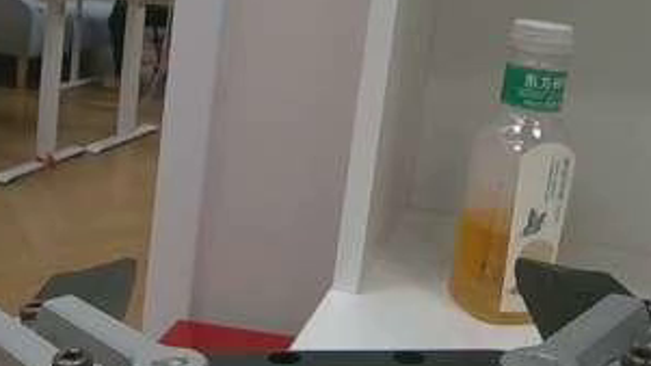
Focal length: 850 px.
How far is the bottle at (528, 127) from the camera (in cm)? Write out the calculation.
Actual span ≈ 20.3 cm
Edge pixels: (494, 322), (547, 21)
Apparent span = sqrt((547 - 494)^2 + (322 - 21)^2) = 306 px
Depth = focal length * actual span / apparent span = 850 * 20.3 / 306 = 56.4 cm
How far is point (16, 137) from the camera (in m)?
3.724
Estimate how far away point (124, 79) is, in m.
3.817
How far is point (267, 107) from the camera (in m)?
0.867
